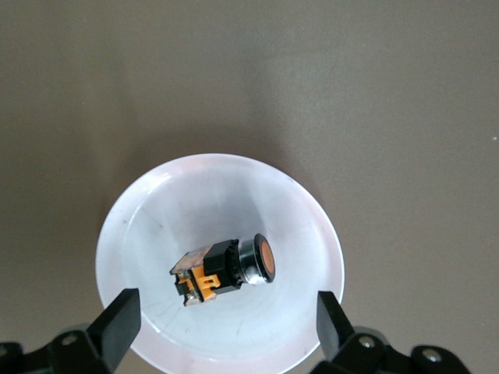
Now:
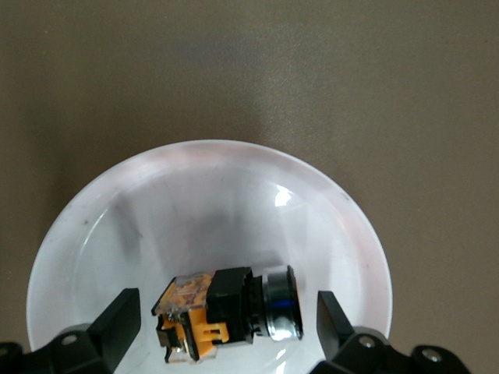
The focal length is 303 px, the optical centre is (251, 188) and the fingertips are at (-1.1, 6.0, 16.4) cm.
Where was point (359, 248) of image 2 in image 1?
[315, 217]
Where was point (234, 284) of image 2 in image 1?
[221, 250]
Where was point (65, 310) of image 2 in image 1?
[121, 282]
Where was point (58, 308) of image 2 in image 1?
[116, 280]
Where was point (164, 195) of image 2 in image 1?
[172, 196]
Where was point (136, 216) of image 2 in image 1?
[156, 213]
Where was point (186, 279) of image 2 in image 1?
[195, 252]
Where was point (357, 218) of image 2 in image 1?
[307, 197]
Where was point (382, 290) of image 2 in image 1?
[335, 246]
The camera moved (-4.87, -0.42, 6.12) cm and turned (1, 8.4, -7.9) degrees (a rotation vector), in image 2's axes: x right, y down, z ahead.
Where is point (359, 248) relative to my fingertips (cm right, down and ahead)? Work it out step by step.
Same point in image 1: (315, 217)
Lens distortion: small
Corrected for the turn = (315, 217) rotated by (-1, -8.4, 7.9) degrees = (265, 227)
Shift in x = 265 - 359 = -94 px
Pixels from centre = 265 - 251 = 14 px
Depth = (focal length × move right - pixels from centre × move ahead) / shift = (303 × (-4.87) - 14 × 6.12) / (-94) = (-1475.61 - 85.68) / (-94) = -1561.29 / (-94) = 16.6 cm
Right of the camera = (x - centre x) × depth / focal length = (359 - 251) × 16.6 / 303 = 5.9 cm
Down from the camera = (y - centre y) × depth / focal length = (248 - 188) × 16.6 / 303 = 3.3 cm
From the fingertips = (right, down, depth) - fingertips = (5.9, 3.3, 16.6) - (-1.1, 6.0, 16.4) = (7.0, -2.7, 0.2) cm
Would the fingertips close on that exact spot? no
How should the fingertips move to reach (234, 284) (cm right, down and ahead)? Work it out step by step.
Same point in image 1: (221, 250)
Lens distortion: small
Corrected for the turn = (221, 250) rotated by (-1, -8.4, 7.9) degrees = (166, 249)
Shift in x = 166 - 234 = -68 px
Pixels from centre = 166 - 251 = -85 px
Depth = (focal length × move right - pixels from centre × move ahead) / shift = (303 × (-4.87) - (-85) × 6.12) / (-68) = (-1475.61 - (-520.2)) / (-68) = -955.41 / (-68) = 14.1 cm
Right of the camera = (x - centre x) × depth / focal length = (234 - 251) × 14.1 / 303 = -0.8 cm
Down from the camera = (y - centre y) × depth / focal length = (284 - 188) × 14.1 / 303 = 4.5 cm
From the fingertips = (right, down, depth) - fingertips = (-0.8, 4.5, 14.1) - (-1.1, 6.0, 16.4) = (0.3, -1.5, -2.3) cm
Would the fingertips close on that exact spot? maybe
